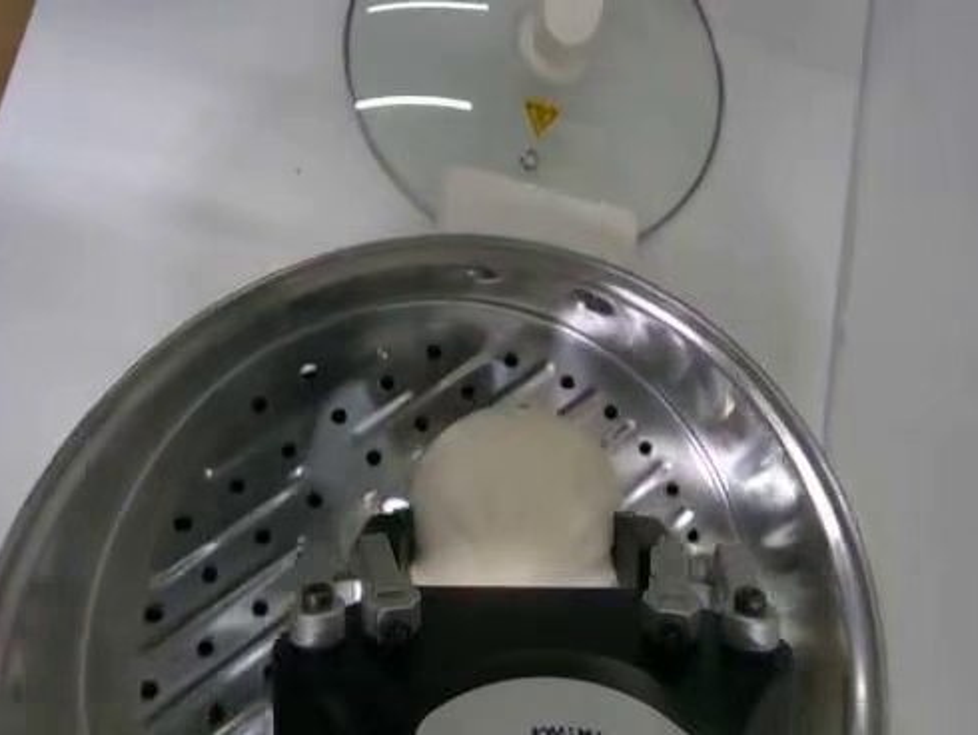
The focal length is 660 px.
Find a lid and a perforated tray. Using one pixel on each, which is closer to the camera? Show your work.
Lid: pixel (533, 80), depth ≈ 48.6 cm
Perforated tray: pixel (264, 540), depth ≈ 26.6 cm
Depths: 26.6 < 48.6
Closer: perforated tray
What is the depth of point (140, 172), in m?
0.43
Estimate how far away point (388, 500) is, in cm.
27.7
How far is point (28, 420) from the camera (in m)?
0.40
